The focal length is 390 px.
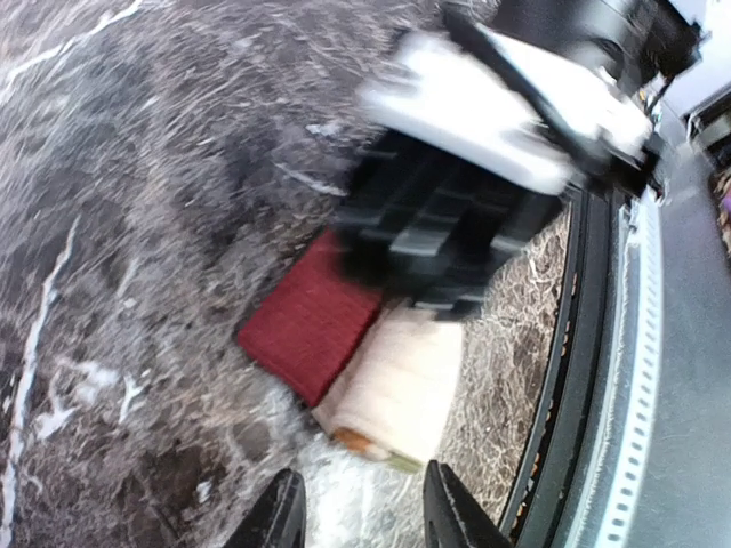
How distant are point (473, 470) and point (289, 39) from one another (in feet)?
0.871

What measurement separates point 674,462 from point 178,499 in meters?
0.343

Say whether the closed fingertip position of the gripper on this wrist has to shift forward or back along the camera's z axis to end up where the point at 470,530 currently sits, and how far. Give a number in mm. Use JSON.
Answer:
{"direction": "back", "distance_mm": 32}

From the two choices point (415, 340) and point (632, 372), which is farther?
point (632, 372)

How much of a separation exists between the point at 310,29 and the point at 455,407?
24.2 cm

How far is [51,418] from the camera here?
113mm

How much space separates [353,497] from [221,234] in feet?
0.408

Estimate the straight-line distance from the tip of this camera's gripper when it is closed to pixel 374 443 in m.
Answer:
0.029

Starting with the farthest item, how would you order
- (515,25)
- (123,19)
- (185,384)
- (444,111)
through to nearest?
(123,19), (185,384), (515,25), (444,111)

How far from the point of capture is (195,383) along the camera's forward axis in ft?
0.458

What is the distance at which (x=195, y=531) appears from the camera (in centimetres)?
12.0

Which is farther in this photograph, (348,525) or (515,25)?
(348,525)

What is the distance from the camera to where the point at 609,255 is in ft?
0.840

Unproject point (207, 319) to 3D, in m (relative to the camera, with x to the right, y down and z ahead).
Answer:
(-0.059, 0.017, 0.149)

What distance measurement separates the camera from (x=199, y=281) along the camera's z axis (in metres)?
0.152

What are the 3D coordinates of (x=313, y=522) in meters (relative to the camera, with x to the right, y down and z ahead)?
(-0.017, 0.099, 0.136)

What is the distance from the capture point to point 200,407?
137 millimetres

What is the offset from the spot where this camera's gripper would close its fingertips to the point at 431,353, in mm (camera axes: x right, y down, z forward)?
(25, -24, 47)

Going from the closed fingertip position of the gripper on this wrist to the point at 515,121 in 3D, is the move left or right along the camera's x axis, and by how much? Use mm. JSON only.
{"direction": "right", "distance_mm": 26}

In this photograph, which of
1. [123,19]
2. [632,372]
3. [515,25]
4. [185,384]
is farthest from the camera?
[632,372]

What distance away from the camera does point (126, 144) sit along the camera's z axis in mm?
158

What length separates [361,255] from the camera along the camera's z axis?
63 mm

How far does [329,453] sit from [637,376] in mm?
226

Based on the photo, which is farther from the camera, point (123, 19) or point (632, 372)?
point (632, 372)

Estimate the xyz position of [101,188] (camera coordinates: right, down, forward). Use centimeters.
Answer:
(-11.4, -3.9, 14.8)

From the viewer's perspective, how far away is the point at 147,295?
0.469ft

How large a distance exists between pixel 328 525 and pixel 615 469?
0.187 metres
